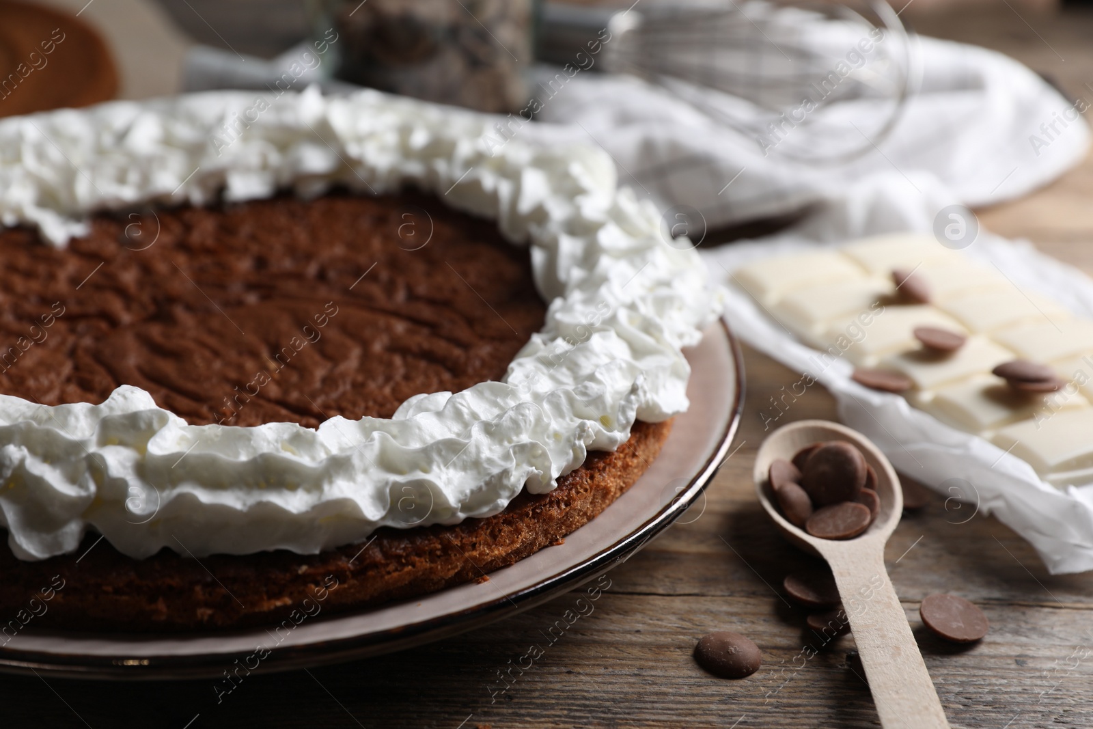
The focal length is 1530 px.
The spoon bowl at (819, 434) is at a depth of 40.0cm.
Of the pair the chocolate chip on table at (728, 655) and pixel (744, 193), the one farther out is pixel (744, 193).
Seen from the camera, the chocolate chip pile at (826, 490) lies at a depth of 37.7cm.
